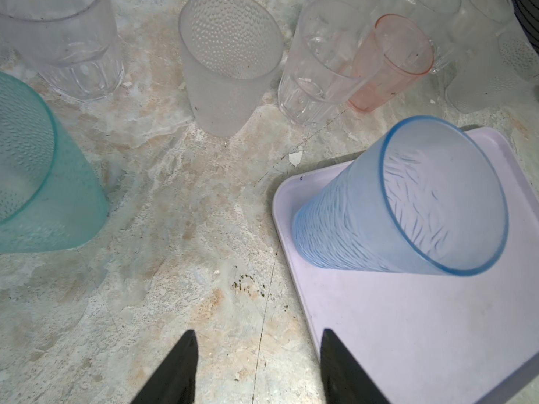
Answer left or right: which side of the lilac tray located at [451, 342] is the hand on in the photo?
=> left
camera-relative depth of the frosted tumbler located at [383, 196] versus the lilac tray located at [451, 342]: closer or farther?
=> closer
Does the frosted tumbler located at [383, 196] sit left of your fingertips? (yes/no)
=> no
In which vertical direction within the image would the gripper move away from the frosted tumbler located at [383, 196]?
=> down
